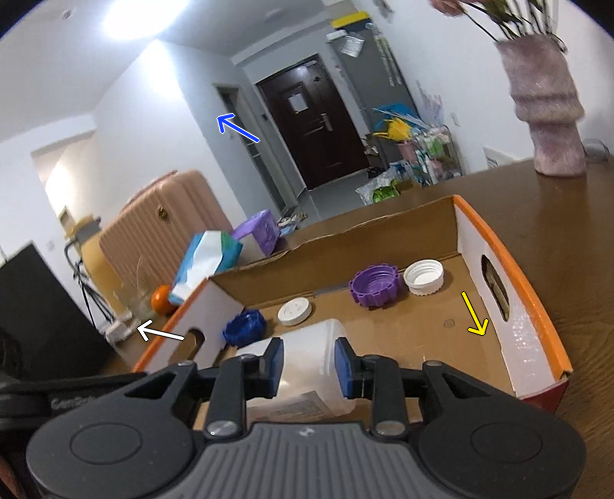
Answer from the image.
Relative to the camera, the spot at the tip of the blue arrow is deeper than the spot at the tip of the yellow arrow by 2.587 metres.
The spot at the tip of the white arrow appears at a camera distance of 0.558 metres.
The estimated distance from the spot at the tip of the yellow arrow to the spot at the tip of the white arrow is 0.640 metres.
